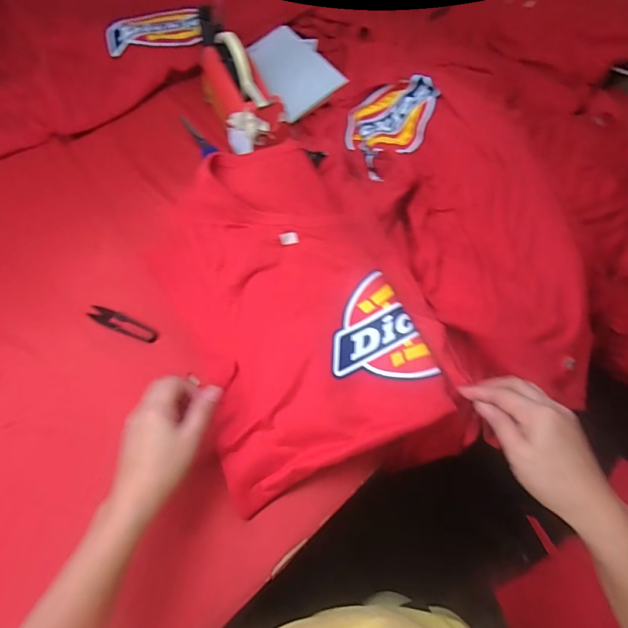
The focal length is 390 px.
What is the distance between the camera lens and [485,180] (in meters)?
0.512

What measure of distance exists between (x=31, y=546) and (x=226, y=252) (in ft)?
2.227

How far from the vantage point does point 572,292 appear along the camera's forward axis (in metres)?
0.491

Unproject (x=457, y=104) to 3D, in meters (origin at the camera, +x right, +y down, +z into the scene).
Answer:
(0.199, -0.291, 0.549)

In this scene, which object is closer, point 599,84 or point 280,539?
point 280,539

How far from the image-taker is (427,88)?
56.9 cm

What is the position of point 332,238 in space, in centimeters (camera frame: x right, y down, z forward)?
(2.2, -9.0, 46.6)

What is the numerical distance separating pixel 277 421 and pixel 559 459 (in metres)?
0.251

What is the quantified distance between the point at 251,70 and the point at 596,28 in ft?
1.934

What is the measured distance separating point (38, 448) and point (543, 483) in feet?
2.556

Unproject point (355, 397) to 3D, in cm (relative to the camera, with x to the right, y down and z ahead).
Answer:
(4.3, 8.7, 41.2)

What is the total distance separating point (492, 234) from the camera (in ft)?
1.634

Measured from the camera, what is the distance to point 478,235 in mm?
497

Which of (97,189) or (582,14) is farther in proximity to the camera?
(582,14)

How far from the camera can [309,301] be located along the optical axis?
17.56 inches

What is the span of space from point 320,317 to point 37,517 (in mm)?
662

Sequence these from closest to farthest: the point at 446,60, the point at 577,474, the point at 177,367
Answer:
1. the point at 577,474
2. the point at 177,367
3. the point at 446,60

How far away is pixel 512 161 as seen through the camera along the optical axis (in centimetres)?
51.4

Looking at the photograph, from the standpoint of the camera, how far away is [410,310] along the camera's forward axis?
460 mm

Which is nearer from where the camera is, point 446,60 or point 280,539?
point 280,539

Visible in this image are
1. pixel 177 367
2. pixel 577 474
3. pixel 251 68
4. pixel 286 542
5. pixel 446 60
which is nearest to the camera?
pixel 577 474

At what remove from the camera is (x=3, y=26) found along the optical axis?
0.661 m

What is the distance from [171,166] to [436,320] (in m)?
0.469
